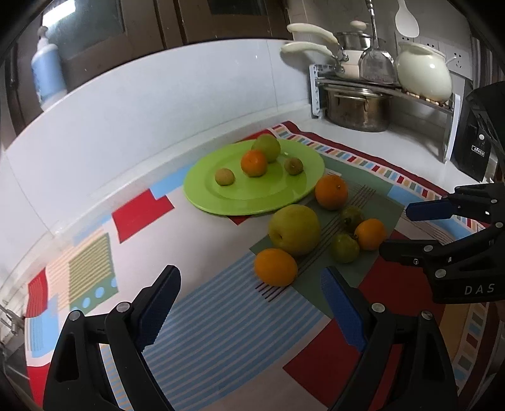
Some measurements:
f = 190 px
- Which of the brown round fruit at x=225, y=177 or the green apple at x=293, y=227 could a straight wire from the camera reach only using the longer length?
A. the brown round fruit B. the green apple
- A. the brown round fruit
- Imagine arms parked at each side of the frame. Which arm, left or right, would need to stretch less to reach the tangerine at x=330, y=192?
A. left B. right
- B. right
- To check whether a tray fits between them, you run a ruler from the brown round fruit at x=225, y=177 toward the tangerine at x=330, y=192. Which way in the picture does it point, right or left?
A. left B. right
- B. right
